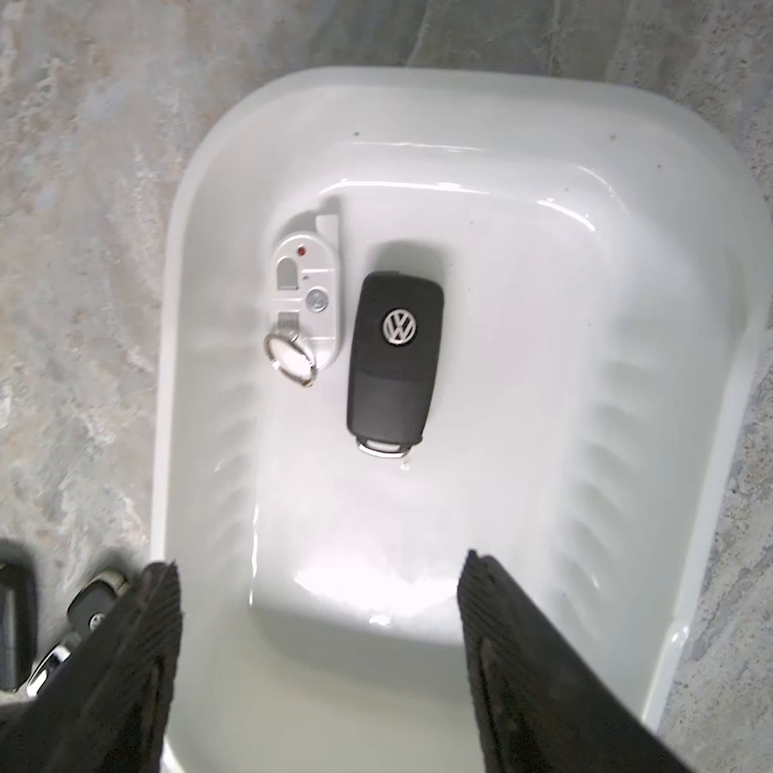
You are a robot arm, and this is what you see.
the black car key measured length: 7 cm
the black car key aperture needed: 3 cm
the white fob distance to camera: 20 cm
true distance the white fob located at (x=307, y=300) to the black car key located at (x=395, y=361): 4 cm
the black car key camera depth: 19 cm
